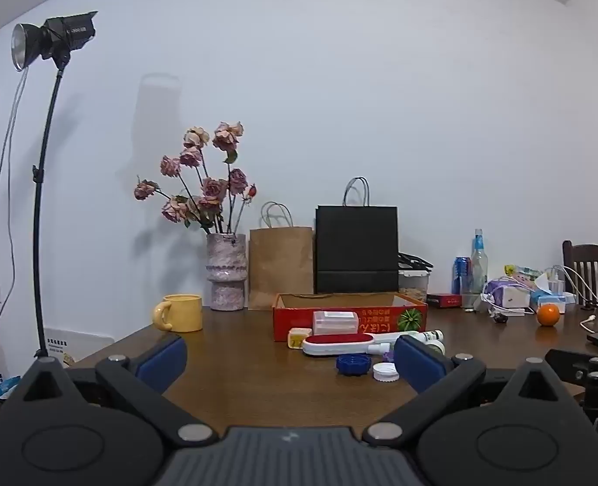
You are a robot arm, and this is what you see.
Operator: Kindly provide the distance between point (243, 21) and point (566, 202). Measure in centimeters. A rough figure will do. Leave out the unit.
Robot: 159
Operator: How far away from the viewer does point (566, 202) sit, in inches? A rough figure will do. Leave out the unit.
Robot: 42
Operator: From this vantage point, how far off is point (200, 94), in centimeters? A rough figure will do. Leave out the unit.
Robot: 111
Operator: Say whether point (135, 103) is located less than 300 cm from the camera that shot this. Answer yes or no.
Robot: yes
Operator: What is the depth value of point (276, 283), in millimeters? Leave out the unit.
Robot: 1013
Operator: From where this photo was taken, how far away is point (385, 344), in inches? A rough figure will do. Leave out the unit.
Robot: 20
